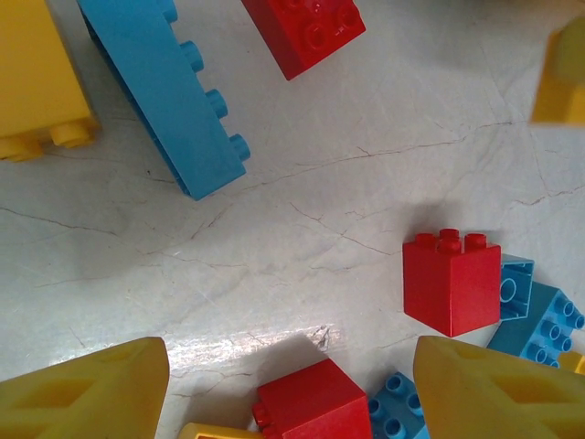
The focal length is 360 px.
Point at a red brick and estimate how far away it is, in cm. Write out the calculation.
Pixel: (311, 401)
Endpoints: (258, 398), (367, 398)
Apparent size = 367 − 258 = 109 px
Real size ≈ 4.7 cm
Depth = focal length × real size ÷ apparent size = 360 × 4.7 ÷ 109 = 15.5 cm
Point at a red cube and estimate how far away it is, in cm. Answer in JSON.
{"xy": [452, 283], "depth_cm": 15.7}
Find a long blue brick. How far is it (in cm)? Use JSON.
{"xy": [164, 91], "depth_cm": 10.4}
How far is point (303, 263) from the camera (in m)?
0.164
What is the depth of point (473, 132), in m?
0.192
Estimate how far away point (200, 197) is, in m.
0.112
